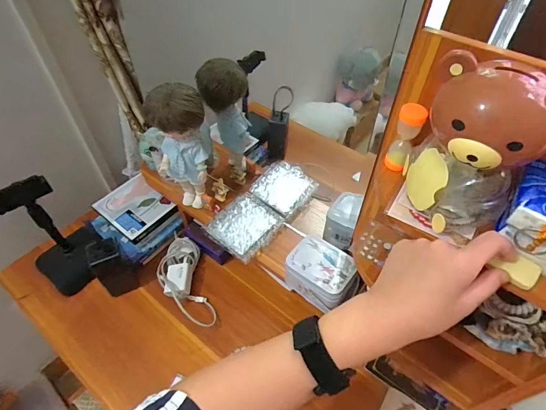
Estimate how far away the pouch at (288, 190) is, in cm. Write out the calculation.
Opposite edges: (264, 170), (304, 205)
True size ~ 11.0 cm
Size in the image = sqrt((304 - 264)**2 + (205 - 170)**2) = 53 px
Focal length ~ 340 px
Distance = focal length * true size / size in the image = 340 * 11.0 / 53 = 70.6 cm
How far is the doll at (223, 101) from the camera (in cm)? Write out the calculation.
Opposite edges: (201, 66), (244, 180)
True size ~ 23.7 cm
Size in the image = sqrt((244 - 201)**2 + (180 - 66)**2) = 122 px
Distance = focal length * true size / size in the image = 340 * 23.7 / 122 = 66.0 cm
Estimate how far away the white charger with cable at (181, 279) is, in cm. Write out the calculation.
Opposite edges: (177, 235), (201, 326)
True size ~ 18.9 cm
Size in the image = sqrt((201 - 177)**2 + (326 - 235)**2) = 94 px
Distance = focal length * true size / size in the image = 340 * 18.9 / 94 = 68.4 cm
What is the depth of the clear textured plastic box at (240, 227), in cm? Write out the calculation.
Opposite edges: (263, 202), (225, 249)
True size ~ 11.3 cm
Size in the image = sqrt((263 - 225)**2 + (249 - 202)**2) = 60 px
Distance = focal length * true size / size in the image = 340 * 11.3 / 60 = 64.0 cm
